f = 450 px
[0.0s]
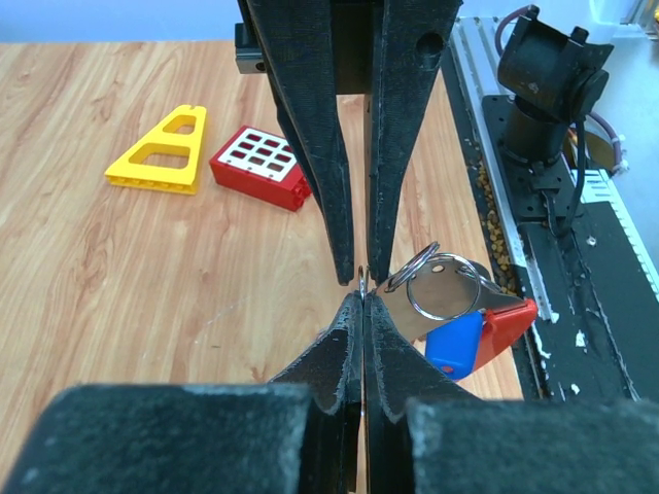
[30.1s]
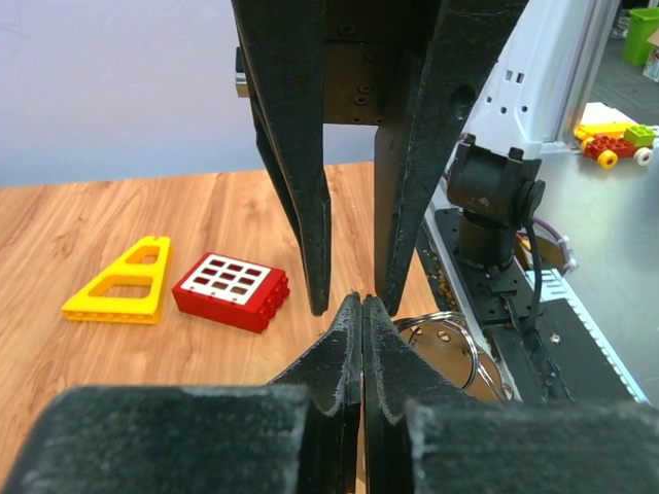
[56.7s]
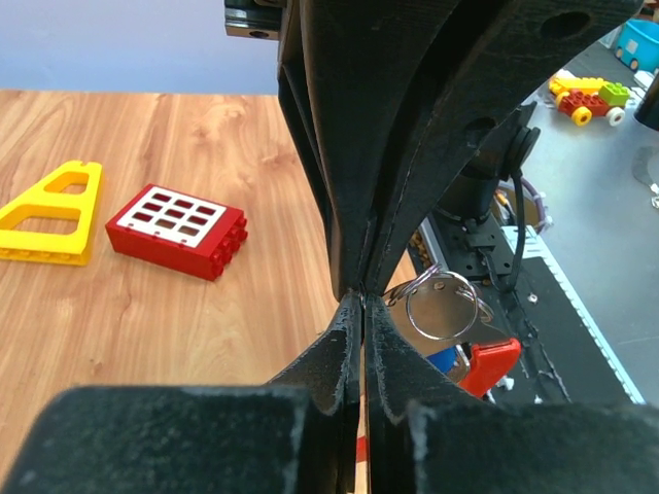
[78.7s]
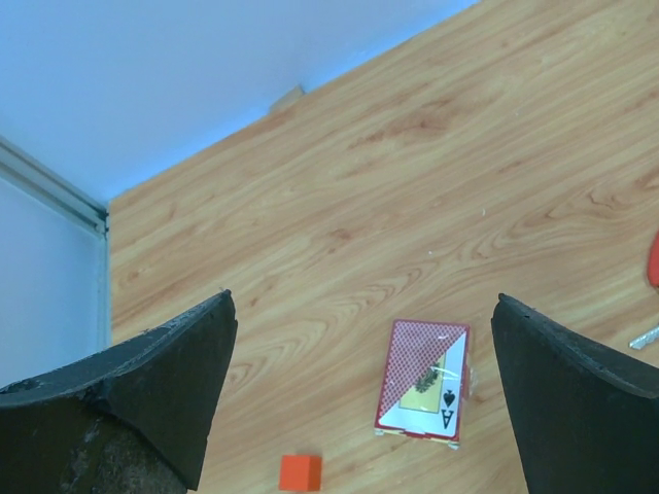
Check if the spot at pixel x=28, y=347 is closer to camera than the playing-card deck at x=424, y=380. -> No
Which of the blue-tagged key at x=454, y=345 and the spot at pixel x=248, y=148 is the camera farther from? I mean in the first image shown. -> spot at pixel x=248, y=148
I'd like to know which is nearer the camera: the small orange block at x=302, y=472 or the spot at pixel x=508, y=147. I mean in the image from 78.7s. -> small orange block at x=302, y=472
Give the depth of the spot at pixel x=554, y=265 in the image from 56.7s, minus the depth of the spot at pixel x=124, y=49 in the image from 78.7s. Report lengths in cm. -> -8.9
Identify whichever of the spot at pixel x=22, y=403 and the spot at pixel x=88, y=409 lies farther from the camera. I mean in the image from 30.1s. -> spot at pixel x=22, y=403
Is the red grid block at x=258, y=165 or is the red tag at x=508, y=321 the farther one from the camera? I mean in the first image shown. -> red grid block
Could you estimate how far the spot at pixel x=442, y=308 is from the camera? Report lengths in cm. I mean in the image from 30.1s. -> 46.9
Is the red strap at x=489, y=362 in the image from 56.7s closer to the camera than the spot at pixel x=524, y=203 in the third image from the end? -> Yes
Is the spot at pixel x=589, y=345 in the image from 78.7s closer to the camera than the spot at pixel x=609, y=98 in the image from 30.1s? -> Yes
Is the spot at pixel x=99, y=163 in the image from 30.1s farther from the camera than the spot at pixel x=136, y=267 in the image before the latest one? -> Yes
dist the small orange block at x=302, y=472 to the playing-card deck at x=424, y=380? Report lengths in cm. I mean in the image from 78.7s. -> 11.7
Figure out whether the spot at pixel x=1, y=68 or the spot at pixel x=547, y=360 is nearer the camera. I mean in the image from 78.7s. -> spot at pixel x=547, y=360
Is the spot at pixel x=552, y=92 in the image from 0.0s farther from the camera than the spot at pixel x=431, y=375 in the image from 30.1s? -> Yes
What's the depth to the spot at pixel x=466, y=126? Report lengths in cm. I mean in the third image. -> 9.7
